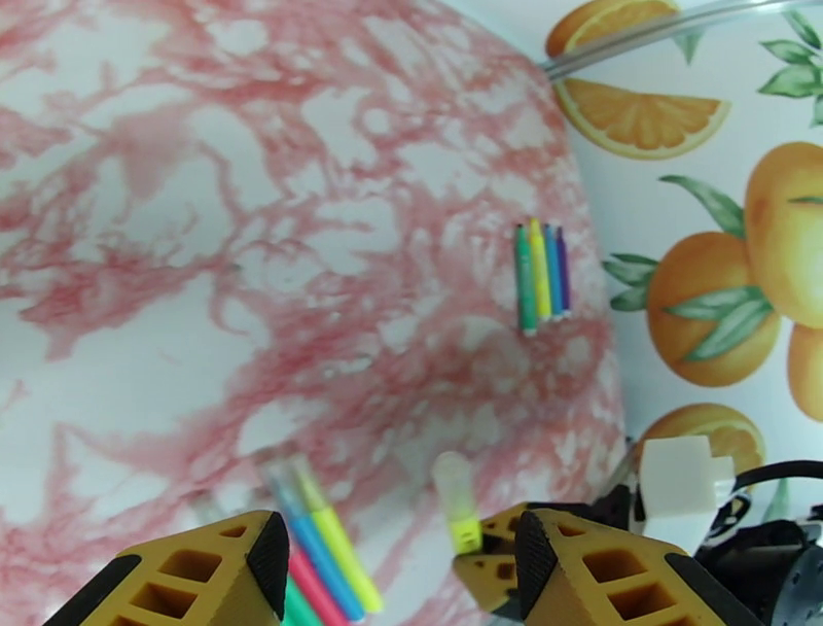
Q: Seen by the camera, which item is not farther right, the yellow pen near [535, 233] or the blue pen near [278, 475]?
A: the blue pen
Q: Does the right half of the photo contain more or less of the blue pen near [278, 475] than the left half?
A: less
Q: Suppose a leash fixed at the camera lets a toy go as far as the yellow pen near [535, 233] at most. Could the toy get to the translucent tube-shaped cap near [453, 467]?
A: yes
